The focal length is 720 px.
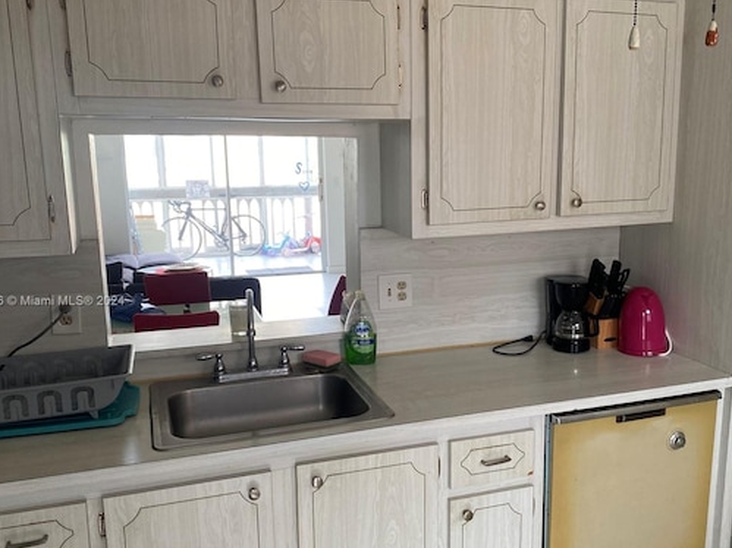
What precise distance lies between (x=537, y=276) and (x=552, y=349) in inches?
11.0

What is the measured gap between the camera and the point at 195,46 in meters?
1.86

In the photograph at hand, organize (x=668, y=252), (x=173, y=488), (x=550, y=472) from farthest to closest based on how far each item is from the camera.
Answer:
(x=668, y=252) > (x=550, y=472) > (x=173, y=488)

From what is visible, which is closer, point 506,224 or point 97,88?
point 97,88

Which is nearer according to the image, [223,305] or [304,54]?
[304,54]

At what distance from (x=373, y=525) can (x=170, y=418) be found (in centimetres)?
68

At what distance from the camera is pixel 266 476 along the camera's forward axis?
5.79 feet

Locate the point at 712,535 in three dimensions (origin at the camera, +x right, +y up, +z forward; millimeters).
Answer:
(1141, -863, 2272)

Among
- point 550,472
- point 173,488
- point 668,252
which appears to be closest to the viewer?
point 173,488

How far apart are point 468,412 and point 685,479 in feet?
2.62

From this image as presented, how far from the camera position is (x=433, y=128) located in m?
2.05

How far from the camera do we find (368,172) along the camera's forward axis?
2368 mm

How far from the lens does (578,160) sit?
2.19 m

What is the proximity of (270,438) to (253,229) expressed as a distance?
1.63 meters

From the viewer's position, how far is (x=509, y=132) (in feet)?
6.96

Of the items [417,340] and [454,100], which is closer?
[454,100]

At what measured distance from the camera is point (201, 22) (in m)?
1.86

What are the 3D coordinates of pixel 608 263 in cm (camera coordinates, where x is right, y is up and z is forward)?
(91, 4, 266)

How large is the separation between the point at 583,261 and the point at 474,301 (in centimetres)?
46

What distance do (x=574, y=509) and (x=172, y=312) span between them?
5.37 ft

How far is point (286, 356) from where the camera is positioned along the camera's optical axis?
2302mm

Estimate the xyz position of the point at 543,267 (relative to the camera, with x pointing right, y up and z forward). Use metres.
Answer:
(0.65, 0.02, 2.58)

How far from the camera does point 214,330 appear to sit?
8.04ft
